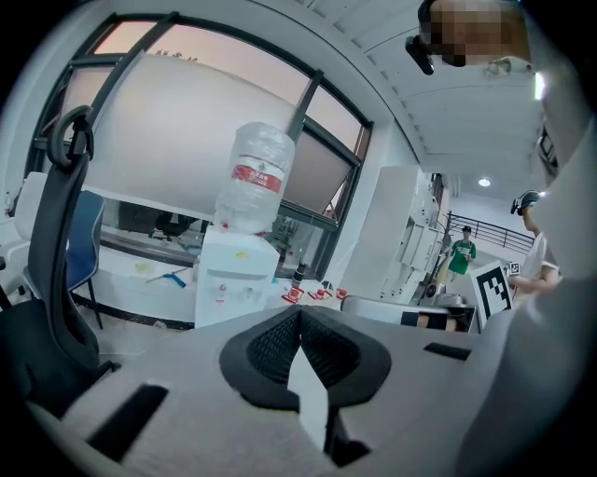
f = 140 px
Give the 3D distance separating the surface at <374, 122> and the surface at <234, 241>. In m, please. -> ~2.226 m
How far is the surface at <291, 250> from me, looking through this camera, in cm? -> That's 176.8 cm.
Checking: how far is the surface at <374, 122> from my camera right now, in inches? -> Roughly 57.3 in.
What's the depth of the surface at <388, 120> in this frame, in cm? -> The depth is 130.2 cm.
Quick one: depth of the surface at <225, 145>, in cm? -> The depth is 89.8 cm.
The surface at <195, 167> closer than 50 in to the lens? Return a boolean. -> True
